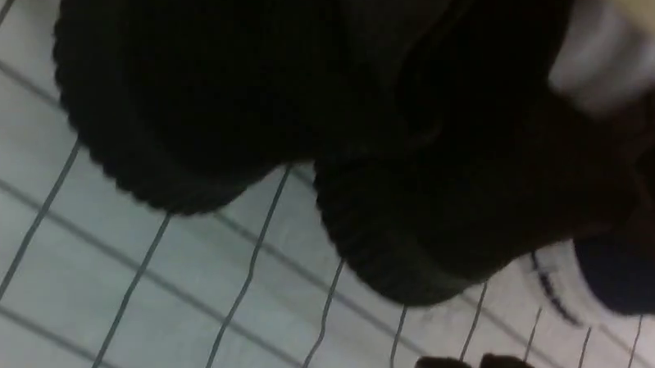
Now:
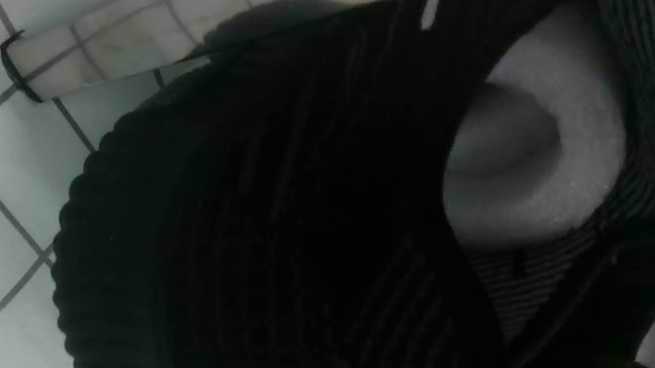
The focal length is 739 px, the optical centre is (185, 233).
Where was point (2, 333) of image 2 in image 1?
[75, 194]
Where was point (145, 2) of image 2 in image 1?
out of view
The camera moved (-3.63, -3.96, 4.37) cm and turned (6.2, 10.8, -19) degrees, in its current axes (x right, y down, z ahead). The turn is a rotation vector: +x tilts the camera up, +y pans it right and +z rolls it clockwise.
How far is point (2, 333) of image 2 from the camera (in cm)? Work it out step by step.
In image 1: (75, 194)
Lens distortion: small
Without the rotation = (75, 194) rotated by (-6.2, -10.8, 19) degrees = (-64, 214)
Parallax in y = 214 - 333 = -119 px
Pixels from centre = 214 - 233 = -19 px
Depth = (focal length * move down - pixels from centre * move ahead) / parallax = (739 * (-3.96) - (-19) * 4.37) / (-119) = (-2926.44 - (-83.03)) / (-119) = -2843.41 / (-119) = 23.9 cm
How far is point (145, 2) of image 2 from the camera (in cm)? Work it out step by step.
In image 1: out of view, so can't triangulate
Estimated depth: about 18.0 cm
